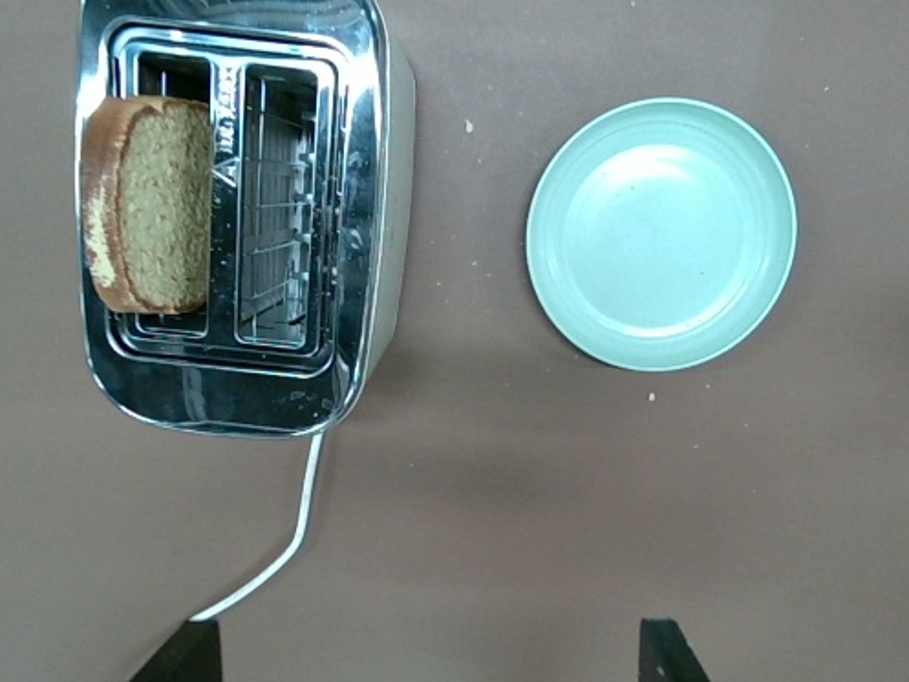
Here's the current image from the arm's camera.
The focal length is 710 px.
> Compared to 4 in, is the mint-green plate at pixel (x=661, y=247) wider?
Yes
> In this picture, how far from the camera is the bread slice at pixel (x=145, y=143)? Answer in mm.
Depth: 321 mm.
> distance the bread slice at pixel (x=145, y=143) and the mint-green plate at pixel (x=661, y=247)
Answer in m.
The distance is about 0.362 m.
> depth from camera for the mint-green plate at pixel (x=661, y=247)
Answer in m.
Close to 0.537 m.
